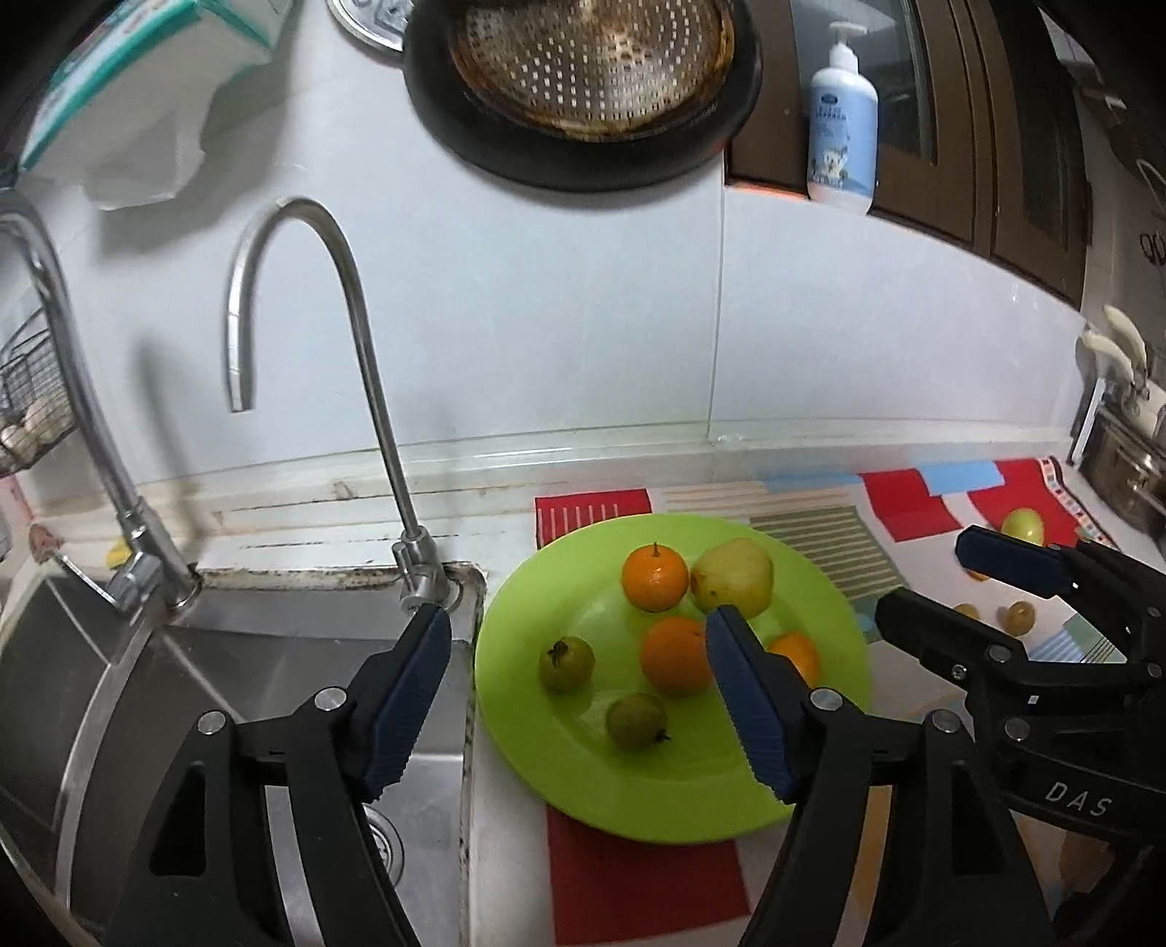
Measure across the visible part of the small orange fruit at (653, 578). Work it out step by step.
Physical size ~ 3.8 cm
Endpoints: (624, 590), (686, 565)
Apparent size = sqrt((686 - 624)**2 + (590 - 565)**2) = 67 px
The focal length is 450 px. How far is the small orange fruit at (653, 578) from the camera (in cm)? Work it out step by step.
Distance = focal length * physical size / apparent size = 450 * 3.8 / 67 = 25.5 cm
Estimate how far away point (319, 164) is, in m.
0.203
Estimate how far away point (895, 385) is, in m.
0.338
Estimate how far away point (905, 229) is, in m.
0.251
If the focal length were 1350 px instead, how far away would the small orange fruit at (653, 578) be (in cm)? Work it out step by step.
Distance = focal length * physical size / apparent size = 1350 * 3.8 / 67 = 76.6 cm
